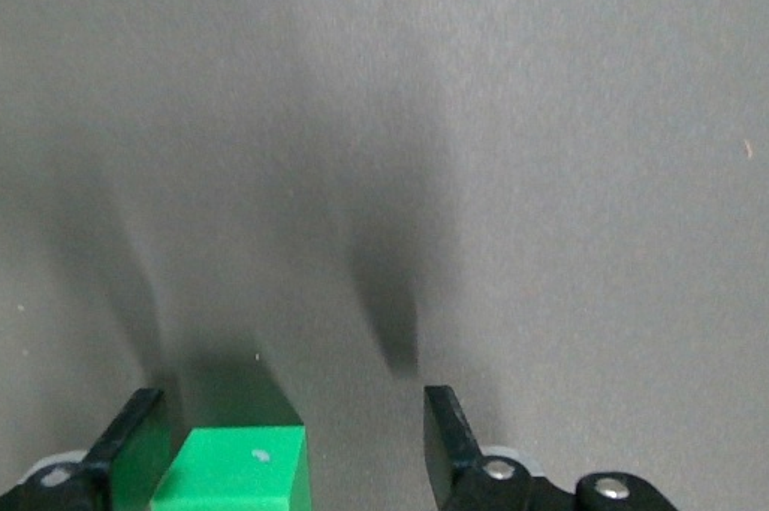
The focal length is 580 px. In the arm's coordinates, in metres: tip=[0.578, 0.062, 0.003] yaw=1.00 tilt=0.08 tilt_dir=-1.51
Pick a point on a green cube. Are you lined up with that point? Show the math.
Green cube: at (232, 498)
Going straight down, the gripper lands at: (295, 436)
Gap right in the picture ≈ -0.013 m
Gap up in the picture ≈ -0.005 m
Picture right, in the arm's axes = (cos(yaw), sin(yaw)) = (cos(1.00), sin(1.00)) = (0.540, 0.841)
Picture up, in the arm's axes = (-sin(yaw), cos(yaw)) = (-0.841, 0.540)
Move = gap right × picture right + gap up × picture up = -0.013 × (0.540, 0.841) + (-0.005) × (-0.841, 0.540) = (-0.003, -0.014) m
Goal = tip + move = (0.578, 0.062) + (-0.003, -0.014) = (0.575, 0.048) m
Distance to move = √((-0.003)² + (-0.014)²) = 0.014 m
Lined up (within 0.02 m)? 0.014 < 0.02, so yes
